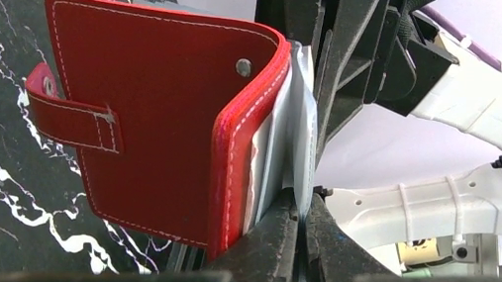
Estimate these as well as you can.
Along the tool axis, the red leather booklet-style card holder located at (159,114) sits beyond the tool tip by 0.024 meters.
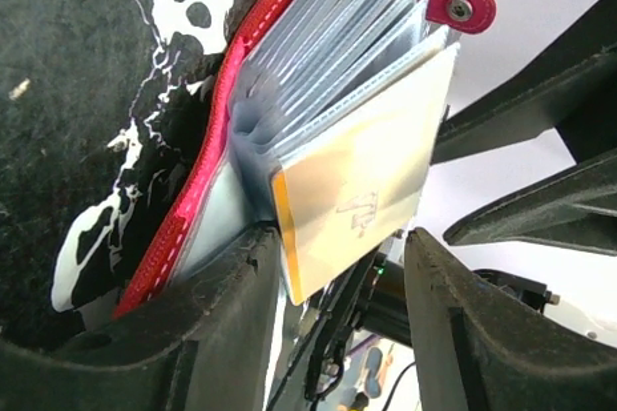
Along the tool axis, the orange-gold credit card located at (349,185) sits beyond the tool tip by 0.011 meters.
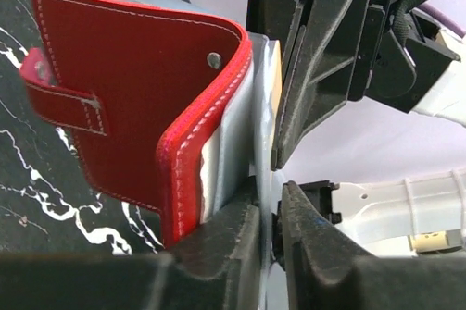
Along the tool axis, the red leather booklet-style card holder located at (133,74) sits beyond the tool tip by 0.029 meters.
